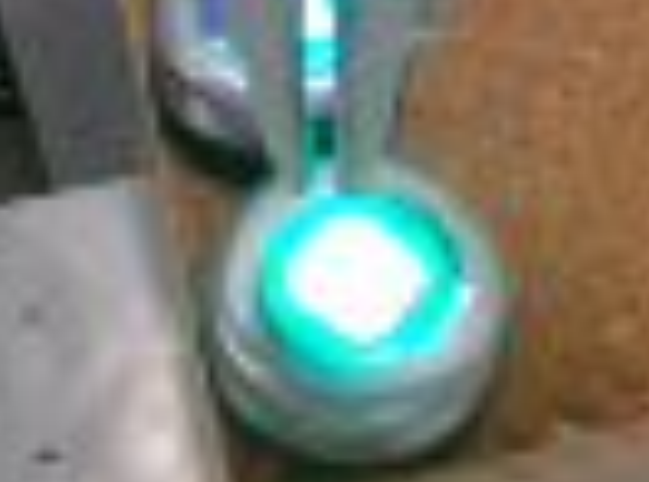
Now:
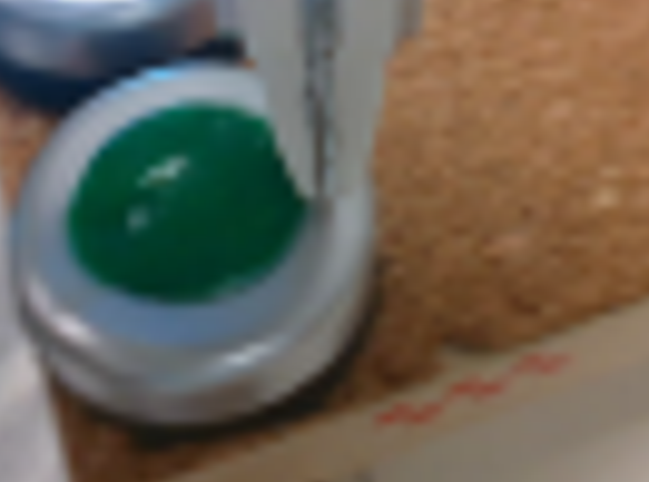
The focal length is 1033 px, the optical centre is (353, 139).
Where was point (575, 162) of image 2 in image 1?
out of view
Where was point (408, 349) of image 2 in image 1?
[523, 416]
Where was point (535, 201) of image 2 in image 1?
[641, 295]
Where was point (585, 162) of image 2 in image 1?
out of view
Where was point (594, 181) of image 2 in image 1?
out of view
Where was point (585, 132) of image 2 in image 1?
out of view
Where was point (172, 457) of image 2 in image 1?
out of view
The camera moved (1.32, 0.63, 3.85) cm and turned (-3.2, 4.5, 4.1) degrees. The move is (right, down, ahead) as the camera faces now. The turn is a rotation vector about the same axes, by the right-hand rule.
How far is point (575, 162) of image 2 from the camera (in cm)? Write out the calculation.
In image 1: out of view, so can't triangulate
Depth by eye ≈ 23.3 cm
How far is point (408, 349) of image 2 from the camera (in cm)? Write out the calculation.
In image 1: (523, 416)
Lens distortion: small
Without the rotation = (523, 416) rotated by (3.2, -4.5, -4.1) degrees = (456, 343)
Disparity in x = 456 − 408 = 48 px
Pixels from centre = 456 − 353 = 103 px
Depth = (focal length × move right − pixels from centre × move ahead) ÷ disparity = (1033 × 1.32 − 103 × 3.85) ÷ 48 = (1363.56 − 396.55) ÷ 48 = 967.01 ÷ 48 = 20.1 cm
